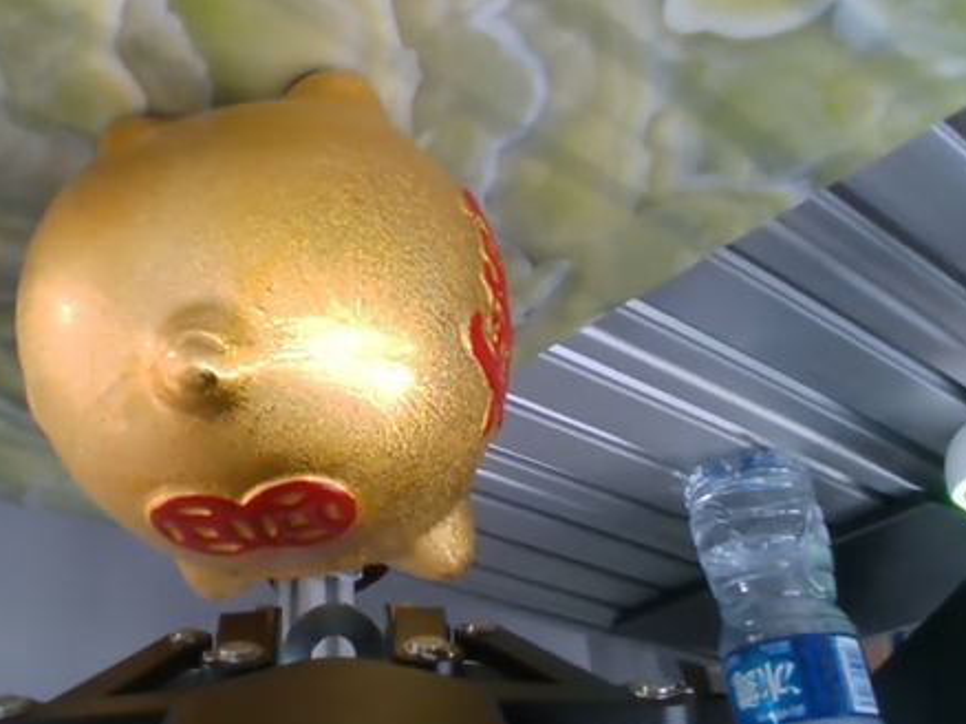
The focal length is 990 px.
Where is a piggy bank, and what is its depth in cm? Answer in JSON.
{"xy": [263, 316], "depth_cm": 21.3}
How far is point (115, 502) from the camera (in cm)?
24.6
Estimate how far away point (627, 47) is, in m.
0.273
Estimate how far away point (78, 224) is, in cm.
23.5
